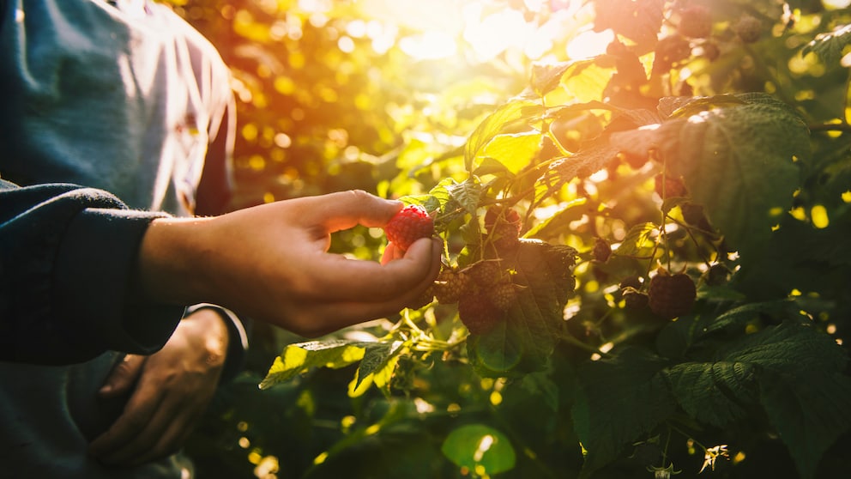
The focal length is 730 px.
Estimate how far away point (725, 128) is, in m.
0.362
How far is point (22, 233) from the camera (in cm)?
43.6
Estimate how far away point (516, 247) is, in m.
0.473
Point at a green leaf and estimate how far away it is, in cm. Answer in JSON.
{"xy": [733, 163], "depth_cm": 35.1}
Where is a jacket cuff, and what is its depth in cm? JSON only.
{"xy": [110, 281], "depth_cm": 43.9}
